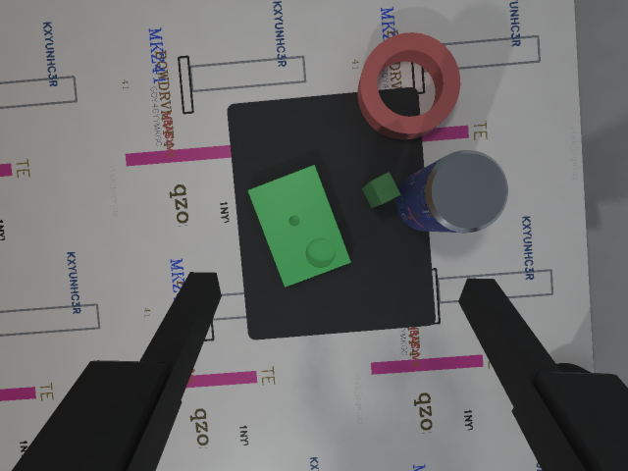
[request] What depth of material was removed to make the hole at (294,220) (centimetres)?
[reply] 0.5
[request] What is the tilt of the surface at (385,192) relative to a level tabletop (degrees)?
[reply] 0
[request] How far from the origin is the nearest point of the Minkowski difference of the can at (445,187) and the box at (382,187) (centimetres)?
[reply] 0.9
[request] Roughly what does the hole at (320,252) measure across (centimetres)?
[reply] 3.6
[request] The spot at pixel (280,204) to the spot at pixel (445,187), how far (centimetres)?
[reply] 18.5
